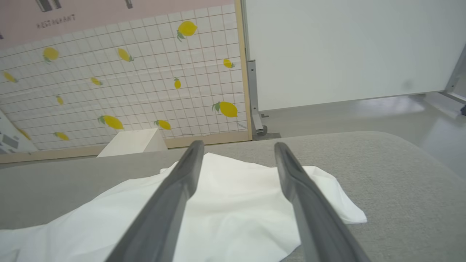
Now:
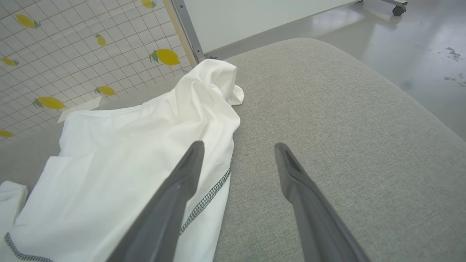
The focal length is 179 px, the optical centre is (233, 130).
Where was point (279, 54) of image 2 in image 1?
[369, 150]
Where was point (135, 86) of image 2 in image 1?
[189, 127]
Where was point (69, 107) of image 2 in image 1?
[126, 129]
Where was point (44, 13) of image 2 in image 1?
[141, 52]
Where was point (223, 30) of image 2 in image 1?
[282, 94]
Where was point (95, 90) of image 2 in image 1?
[155, 122]
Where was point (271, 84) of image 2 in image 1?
[371, 190]
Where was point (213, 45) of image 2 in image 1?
[269, 105]
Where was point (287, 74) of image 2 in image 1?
[387, 181]
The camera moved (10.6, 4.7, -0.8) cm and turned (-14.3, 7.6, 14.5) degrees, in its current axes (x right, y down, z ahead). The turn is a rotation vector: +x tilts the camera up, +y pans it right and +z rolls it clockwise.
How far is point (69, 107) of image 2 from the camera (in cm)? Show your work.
Same point in image 1: (126, 129)
Lens distortion: too large to triangulate
Depth ≈ 79.9 cm
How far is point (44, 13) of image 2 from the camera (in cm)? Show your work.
Same point in image 1: (141, 52)
Lens distortion: too large to triangulate
Depth ≈ 54.4 cm
